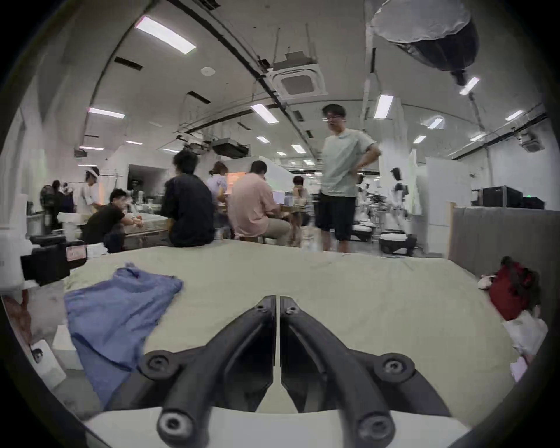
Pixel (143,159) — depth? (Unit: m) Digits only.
4.8
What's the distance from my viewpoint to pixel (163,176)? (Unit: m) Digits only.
5.6
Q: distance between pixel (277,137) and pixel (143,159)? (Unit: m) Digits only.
6.1
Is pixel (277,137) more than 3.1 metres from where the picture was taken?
yep
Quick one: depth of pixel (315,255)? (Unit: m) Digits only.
0.9
